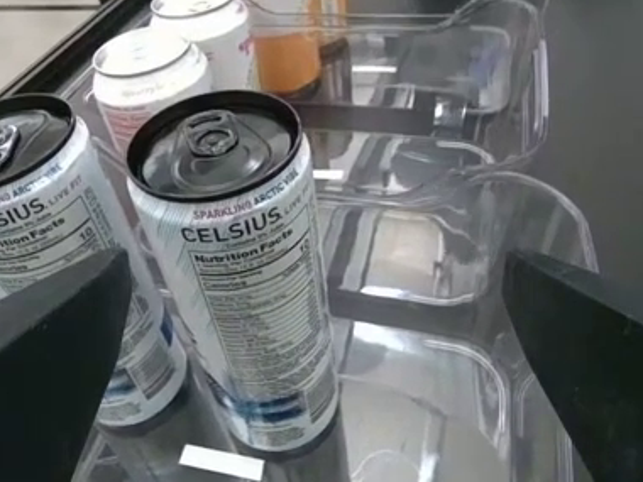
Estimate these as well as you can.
In the real world, how wide is one of the dark cans? -> 5.2 cm
